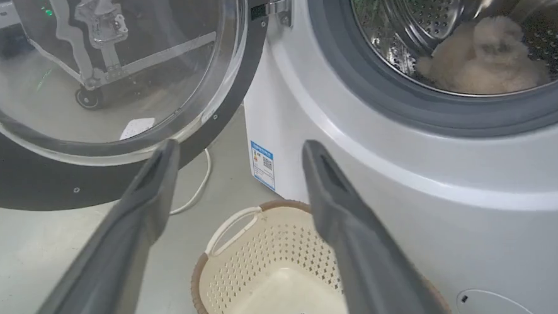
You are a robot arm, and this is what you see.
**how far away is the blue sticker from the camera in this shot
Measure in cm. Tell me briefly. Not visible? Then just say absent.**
Estimated at 69.1 cm.

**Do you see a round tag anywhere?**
Nope

